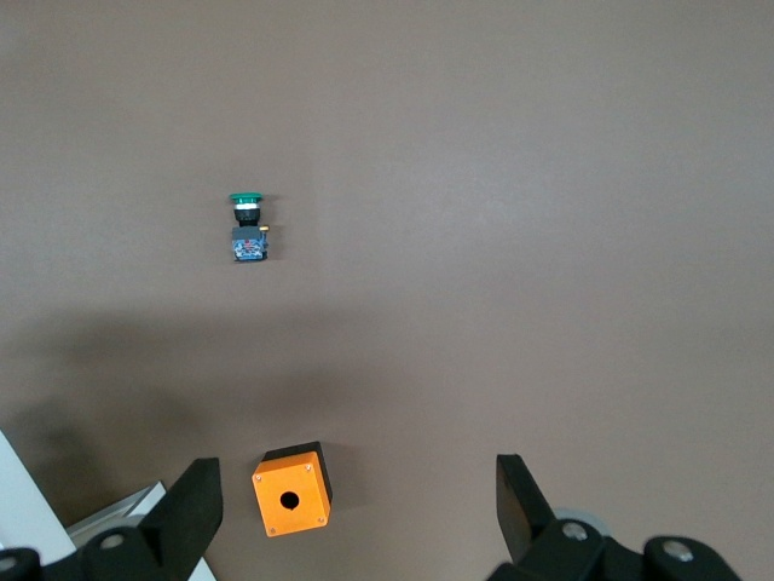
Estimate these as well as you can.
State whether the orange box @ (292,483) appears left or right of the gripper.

left

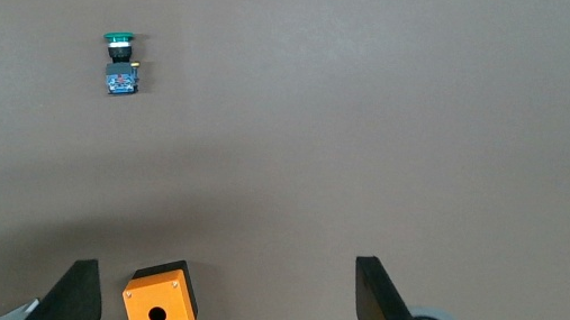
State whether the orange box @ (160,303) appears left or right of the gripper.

left

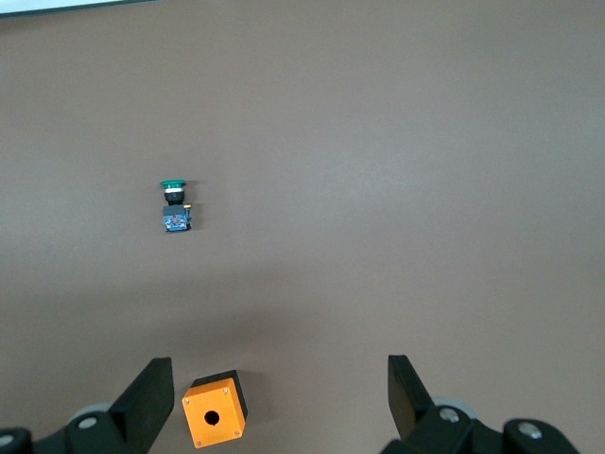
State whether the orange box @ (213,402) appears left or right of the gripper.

left

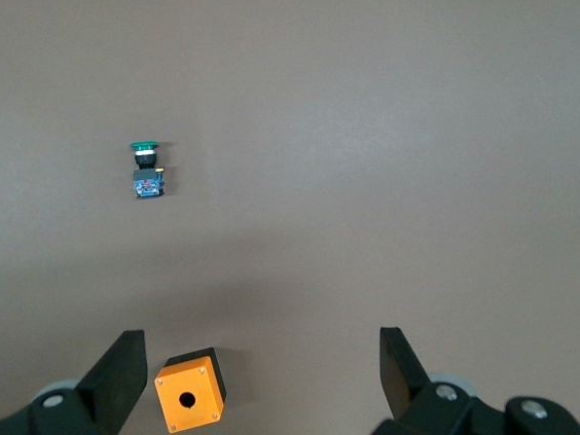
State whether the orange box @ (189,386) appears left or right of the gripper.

left

